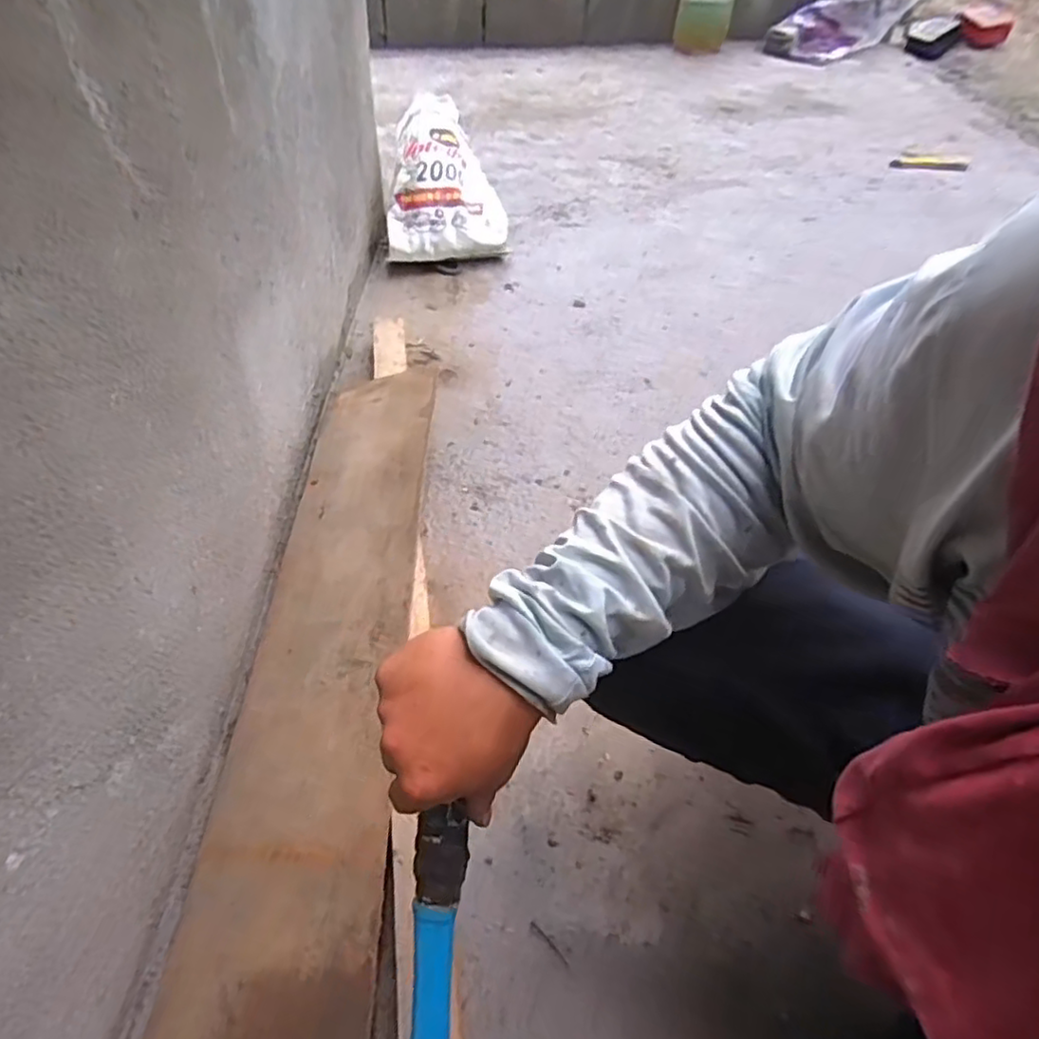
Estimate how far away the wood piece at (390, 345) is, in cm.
116.7
